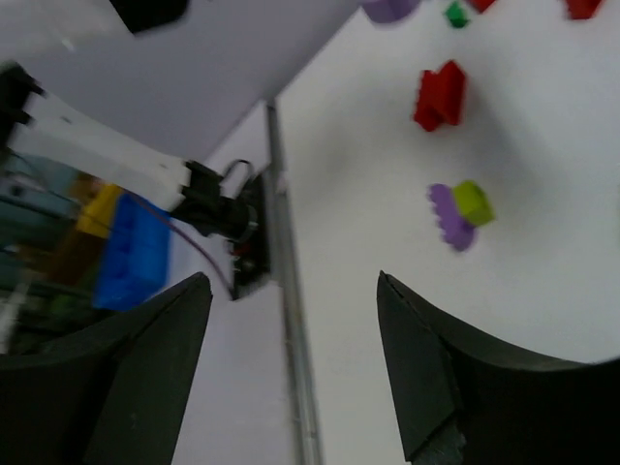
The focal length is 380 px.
**Question:** Where along the depth axis is the green lego seen at [455, 14], counting from the camera? I need it in centimeters. A rough figure will do.
**Answer:** 44 cm.

**Question:** How far left or right of the fingertips is the yellow-green lego seen at [475, 207]? I need it in centimeters. A rough figure will do.
**Answer:** 15 cm to the right.

**Question:** Estimate the straight-line distance from the gripper tips to the purple lego seen at [459, 232]. I need it in centimeters. A rough figure will do.
**Answer:** 23 cm.

**Question:** Compute the lateral displacement of the green lego seen at [455, 14] from the center of the fingertips. I need it in centimeters. A rough figure will do.
**Answer:** 17 cm to the right.

**Question:** Along the approach direction, how far must the gripper still advance to reach the yellow-green lego seen at [475, 207]? I need it in centimeters. A rough figure will do.
**Answer:** 15 cm.

